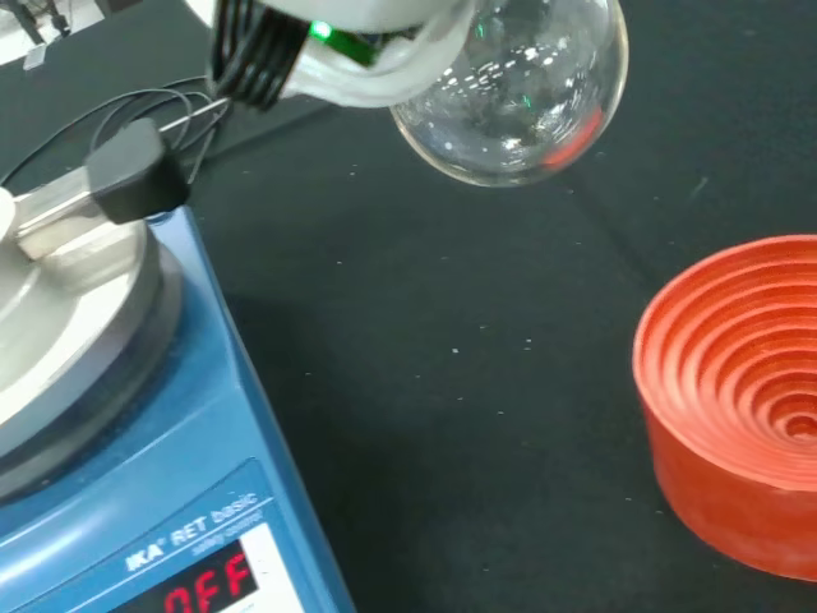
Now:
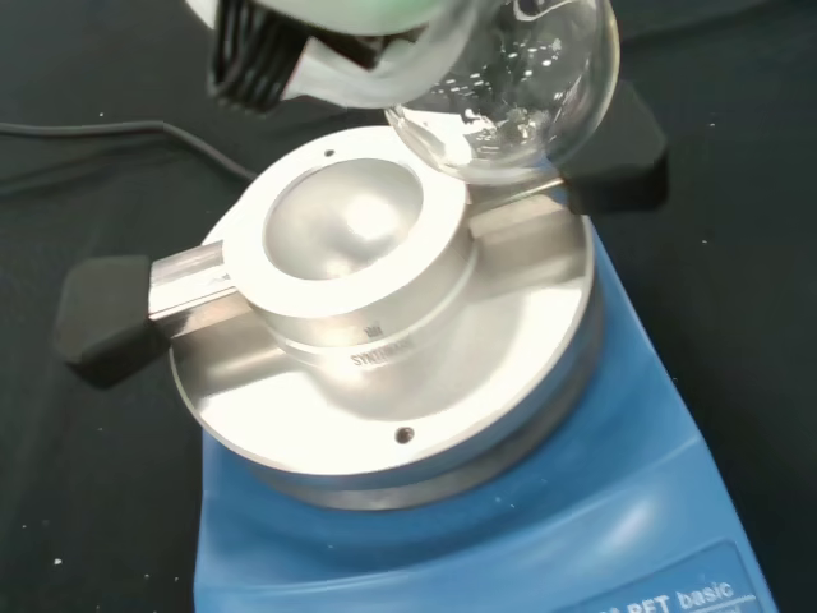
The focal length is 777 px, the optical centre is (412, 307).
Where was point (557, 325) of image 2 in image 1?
[103, 314]
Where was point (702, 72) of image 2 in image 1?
[347, 138]
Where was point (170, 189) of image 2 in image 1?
out of view
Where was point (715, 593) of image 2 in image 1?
[242, 503]
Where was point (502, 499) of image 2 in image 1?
[83, 479]
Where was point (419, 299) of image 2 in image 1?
out of view
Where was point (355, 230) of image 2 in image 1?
out of view
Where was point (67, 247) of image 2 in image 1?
out of view
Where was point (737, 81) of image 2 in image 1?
[372, 140]
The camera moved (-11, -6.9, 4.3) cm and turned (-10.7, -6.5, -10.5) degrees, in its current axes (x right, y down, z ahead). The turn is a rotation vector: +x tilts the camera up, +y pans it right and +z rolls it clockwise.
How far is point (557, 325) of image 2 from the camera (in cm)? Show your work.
Same point in image 1: (103, 314)
Lens distortion: small
Corrected for the turn = (103, 314) rotated by (10.7, 6.5, 10.5) degrees = (212, 122)
Parallax in x = 212 - 557 = -345 px
Pixels from centre = 212 - 412 = -200 px
Depth = (focal length × move right - pixels from centre × move ahead) / parallax = (777 × (-11) - (-200) × 4.3) / (-345) = (-8547 - (-860)) / (-345) = -7687 / (-345) = 22.3 cm
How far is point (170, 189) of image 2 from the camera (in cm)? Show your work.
Same point in image 1: out of view, so can't triangulate
Depth by eye ≈ 46.6 cm
